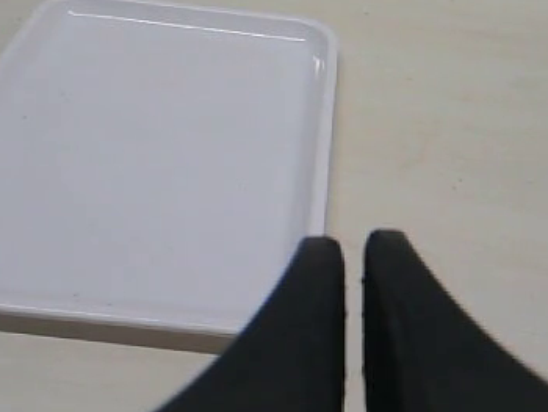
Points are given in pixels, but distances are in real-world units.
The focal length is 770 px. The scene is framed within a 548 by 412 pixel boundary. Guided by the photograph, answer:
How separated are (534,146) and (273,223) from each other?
0.532 feet

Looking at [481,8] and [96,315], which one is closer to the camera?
[96,315]

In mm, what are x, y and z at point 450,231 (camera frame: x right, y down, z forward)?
(86, 12, 376)

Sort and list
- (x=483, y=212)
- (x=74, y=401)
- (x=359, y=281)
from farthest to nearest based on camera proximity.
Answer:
(x=483, y=212) → (x=74, y=401) → (x=359, y=281)

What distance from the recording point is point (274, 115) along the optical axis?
43.8 centimetres

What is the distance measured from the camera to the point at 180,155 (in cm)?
40.8

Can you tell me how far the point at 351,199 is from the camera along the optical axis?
389 mm

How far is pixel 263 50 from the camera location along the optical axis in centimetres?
48.7

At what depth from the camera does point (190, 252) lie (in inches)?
14.21

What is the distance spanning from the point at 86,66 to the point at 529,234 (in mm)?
270

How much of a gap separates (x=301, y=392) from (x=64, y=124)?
0.371 metres

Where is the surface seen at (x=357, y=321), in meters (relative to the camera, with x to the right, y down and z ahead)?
(0.013, 0.018, 0.125)

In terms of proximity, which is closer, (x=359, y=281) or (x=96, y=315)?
(x=359, y=281)

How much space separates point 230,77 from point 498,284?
20.3 cm

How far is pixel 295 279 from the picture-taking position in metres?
0.101

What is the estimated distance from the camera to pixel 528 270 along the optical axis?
14.15 inches

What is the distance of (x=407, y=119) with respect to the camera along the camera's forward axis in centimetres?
44.0

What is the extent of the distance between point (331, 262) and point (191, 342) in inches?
9.00

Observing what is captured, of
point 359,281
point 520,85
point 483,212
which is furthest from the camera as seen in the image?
point 520,85

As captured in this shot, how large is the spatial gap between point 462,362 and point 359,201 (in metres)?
0.311

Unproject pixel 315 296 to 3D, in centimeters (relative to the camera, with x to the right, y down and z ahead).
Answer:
(0.5, 1.1, 9.5)

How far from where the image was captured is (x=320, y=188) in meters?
0.384
